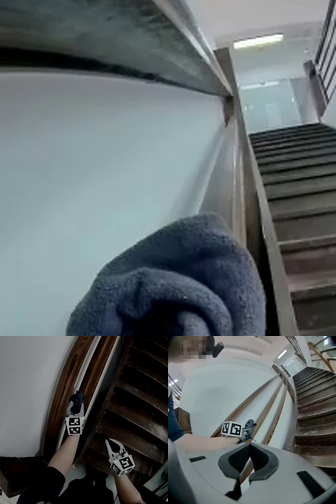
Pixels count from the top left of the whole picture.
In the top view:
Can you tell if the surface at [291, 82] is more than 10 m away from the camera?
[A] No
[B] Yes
A
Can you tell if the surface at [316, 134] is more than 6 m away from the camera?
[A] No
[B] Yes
A
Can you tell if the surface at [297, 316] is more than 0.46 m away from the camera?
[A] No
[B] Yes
B
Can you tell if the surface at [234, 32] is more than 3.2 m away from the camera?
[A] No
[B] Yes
B
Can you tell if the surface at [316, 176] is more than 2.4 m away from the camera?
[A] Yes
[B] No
B
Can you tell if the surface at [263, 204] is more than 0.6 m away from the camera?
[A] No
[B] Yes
B
